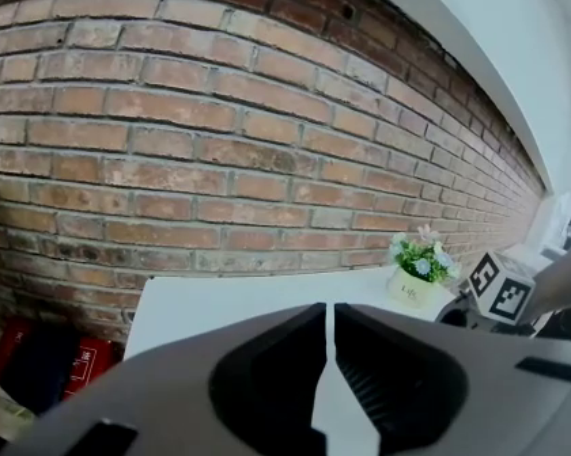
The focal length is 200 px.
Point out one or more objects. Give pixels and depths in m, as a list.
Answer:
- red-brown brick wall (225, 132): 0.350 m

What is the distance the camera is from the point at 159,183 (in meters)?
0.358

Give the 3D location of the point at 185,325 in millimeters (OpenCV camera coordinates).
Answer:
(-177, 171, 341)

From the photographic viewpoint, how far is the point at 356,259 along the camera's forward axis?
58.5 centimetres

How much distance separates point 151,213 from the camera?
37.7cm

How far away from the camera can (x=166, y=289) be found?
0.402m

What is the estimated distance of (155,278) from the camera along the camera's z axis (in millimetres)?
420

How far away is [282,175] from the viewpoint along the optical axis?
41.6cm

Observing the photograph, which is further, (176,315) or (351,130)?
(351,130)

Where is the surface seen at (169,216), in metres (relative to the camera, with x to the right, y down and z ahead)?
(-0.229, -0.019, 0.388)

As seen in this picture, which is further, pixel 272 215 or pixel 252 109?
pixel 272 215

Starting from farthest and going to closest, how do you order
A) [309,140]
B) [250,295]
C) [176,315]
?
[250,295], [309,140], [176,315]

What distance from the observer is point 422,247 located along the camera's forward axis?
0.443 meters

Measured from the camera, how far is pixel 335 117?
38.7 cm

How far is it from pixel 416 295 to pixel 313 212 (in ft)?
1.119

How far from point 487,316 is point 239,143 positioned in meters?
0.477

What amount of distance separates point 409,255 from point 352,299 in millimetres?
179

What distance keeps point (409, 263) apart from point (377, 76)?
1.528 feet
